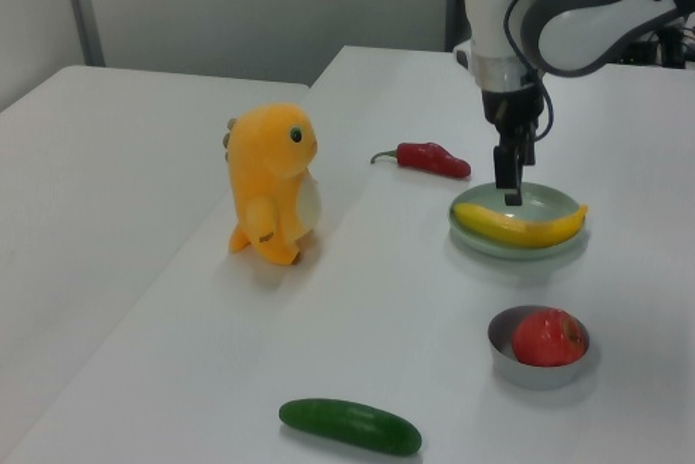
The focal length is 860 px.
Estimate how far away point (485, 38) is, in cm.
101.9
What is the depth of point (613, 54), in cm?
90.4
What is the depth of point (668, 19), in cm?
86.7
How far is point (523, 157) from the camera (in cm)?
111.3
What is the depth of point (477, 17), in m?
1.004
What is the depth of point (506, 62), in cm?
102.4
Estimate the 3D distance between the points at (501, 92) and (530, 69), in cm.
5.6
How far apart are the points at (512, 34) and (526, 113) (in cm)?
11.2
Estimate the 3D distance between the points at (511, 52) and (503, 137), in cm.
12.2
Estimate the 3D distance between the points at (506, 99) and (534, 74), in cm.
5.1
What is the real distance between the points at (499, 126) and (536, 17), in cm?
20.8
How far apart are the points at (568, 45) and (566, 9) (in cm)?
3.7
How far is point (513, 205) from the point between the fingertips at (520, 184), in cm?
4.9
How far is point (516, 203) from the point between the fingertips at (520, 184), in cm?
5.6
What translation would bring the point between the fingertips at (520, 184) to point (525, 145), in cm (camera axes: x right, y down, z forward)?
-1.4, -4.1, -7.5
